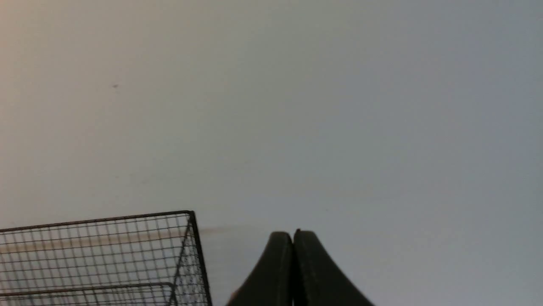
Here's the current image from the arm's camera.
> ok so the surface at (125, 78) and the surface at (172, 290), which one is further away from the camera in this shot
The surface at (125, 78)
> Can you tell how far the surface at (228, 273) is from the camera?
About 0.555 m
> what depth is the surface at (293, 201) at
About 0.524 m
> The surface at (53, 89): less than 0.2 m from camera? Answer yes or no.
No
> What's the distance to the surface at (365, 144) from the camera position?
About 0.500 m
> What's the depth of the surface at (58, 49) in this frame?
About 0.494 m
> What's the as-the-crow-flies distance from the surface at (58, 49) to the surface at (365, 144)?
About 0.412 m
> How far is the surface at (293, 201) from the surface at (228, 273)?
About 0.145 m
